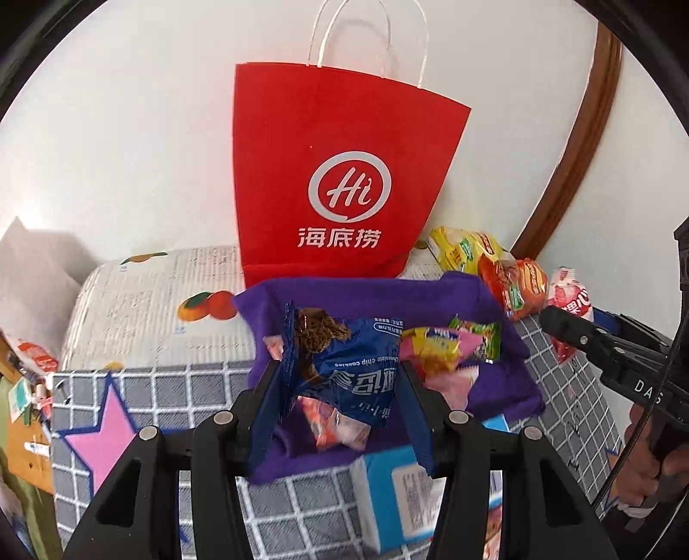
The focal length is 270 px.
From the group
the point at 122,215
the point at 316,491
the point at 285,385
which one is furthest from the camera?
the point at 122,215

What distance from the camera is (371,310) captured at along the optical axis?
33.8 centimetres

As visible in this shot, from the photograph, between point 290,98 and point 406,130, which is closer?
point 290,98

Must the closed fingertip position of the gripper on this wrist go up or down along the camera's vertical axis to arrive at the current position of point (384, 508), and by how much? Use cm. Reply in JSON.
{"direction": "down", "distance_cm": 12.1}

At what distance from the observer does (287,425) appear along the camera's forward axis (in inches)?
8.49

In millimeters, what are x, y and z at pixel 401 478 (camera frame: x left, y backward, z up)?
(-47, -167, -138)

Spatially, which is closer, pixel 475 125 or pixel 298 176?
pixel 298 176

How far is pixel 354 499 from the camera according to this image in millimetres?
196

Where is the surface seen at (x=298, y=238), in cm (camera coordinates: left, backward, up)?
(4.6, -28.5, 6.7)

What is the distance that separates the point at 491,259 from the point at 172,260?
0.518 m

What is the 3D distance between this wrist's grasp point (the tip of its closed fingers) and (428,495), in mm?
142

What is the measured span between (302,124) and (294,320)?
0.561 feet

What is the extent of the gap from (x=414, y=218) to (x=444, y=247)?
6.47 inches

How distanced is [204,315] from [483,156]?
0.522 meters

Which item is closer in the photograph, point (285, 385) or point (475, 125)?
point (285, 385)

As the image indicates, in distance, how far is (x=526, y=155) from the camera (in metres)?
0.394

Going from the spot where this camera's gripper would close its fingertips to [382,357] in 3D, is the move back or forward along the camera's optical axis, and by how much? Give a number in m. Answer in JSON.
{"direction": "back", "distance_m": 0.021}

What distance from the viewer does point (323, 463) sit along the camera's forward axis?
18.9 cm

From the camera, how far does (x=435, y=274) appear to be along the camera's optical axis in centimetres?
43.8

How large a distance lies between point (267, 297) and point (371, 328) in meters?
0.200

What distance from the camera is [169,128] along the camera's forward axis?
224mm

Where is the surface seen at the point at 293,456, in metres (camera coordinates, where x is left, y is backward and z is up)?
(0.038, -0.183, -0.125)

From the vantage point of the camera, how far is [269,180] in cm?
21.9

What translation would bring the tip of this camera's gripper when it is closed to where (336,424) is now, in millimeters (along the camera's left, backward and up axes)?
(4, -94, -79)

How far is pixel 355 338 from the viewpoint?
0.111 metres

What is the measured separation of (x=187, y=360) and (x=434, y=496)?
0.907ft

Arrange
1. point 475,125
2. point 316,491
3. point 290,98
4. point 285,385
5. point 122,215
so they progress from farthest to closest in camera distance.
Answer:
point 475,125
point 122,215
point 316,491
point 290,98
point 285,385
